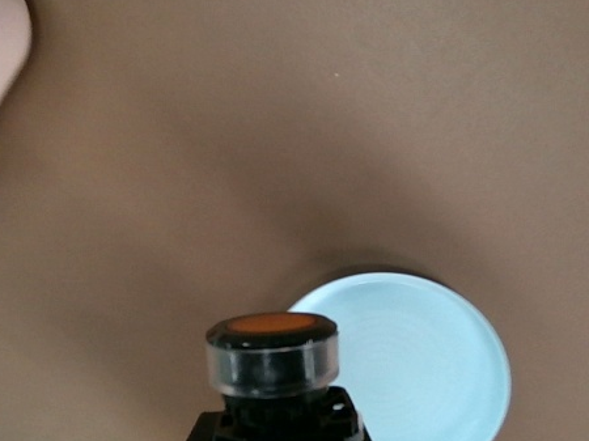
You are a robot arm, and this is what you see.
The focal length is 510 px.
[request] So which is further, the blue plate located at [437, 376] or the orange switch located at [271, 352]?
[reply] the blue plate
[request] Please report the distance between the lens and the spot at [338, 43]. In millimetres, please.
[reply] 343 millimetres
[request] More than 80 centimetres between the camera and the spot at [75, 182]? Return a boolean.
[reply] false
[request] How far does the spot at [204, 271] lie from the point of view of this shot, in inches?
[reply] 15.6 inches
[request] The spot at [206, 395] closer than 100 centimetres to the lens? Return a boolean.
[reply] true
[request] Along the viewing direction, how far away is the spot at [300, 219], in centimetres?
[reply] 37.3 centimetres
